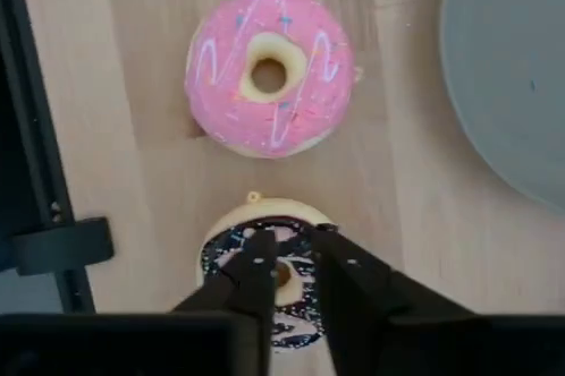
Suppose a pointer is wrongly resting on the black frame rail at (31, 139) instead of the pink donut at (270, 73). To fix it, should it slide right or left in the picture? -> right
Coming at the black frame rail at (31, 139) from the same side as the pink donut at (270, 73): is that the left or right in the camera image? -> right
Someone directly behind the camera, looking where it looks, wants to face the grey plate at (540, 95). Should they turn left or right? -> right
